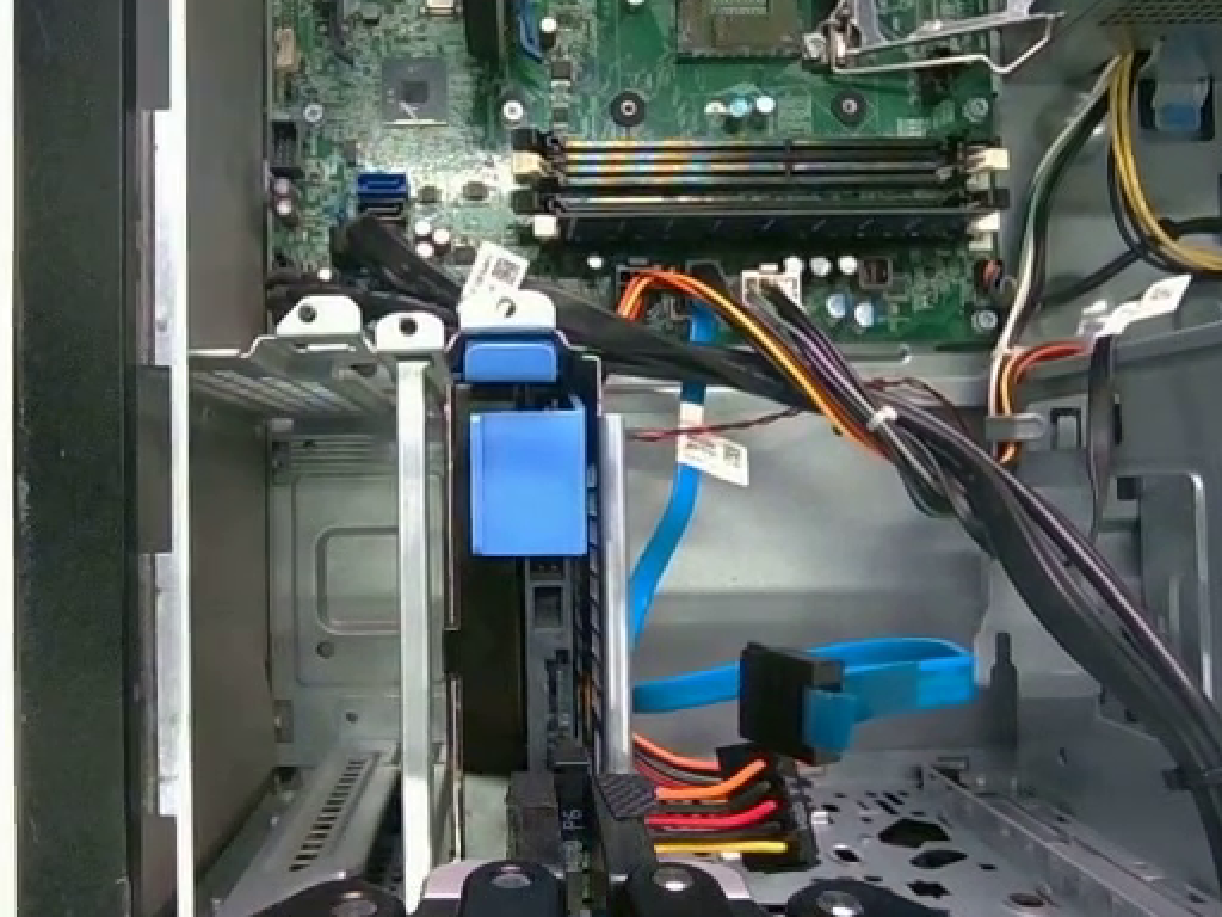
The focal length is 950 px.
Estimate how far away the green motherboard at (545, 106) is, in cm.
32.1
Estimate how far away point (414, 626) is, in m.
0.17
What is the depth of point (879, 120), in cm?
32.0
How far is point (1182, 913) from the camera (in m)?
0.22
